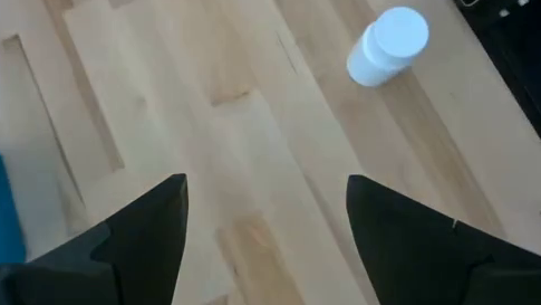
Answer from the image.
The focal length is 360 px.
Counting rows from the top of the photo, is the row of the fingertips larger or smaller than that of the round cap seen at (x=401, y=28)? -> Larger
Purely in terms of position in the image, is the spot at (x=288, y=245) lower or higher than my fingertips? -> Lower
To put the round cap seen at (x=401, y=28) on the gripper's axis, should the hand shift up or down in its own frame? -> Up
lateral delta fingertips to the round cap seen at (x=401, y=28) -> Right 106 millimetres
